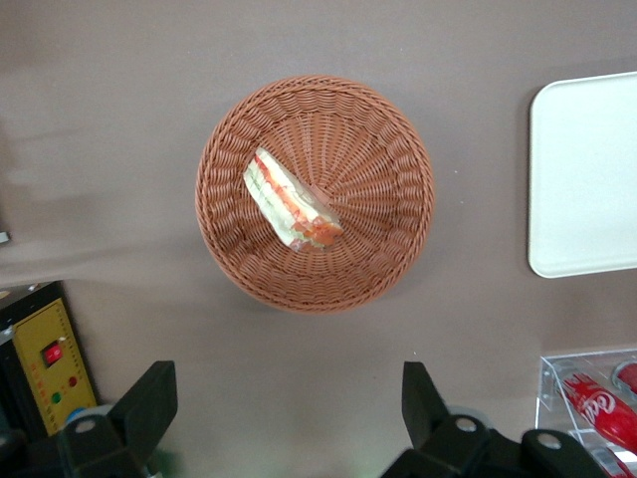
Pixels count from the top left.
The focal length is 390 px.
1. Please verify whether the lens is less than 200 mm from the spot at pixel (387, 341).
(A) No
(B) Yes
A
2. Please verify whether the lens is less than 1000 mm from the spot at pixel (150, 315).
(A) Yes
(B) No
A
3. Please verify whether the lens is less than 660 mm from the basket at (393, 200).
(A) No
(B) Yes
B
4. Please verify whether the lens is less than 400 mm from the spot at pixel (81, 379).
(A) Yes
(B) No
B
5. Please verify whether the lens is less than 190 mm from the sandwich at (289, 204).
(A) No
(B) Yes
A
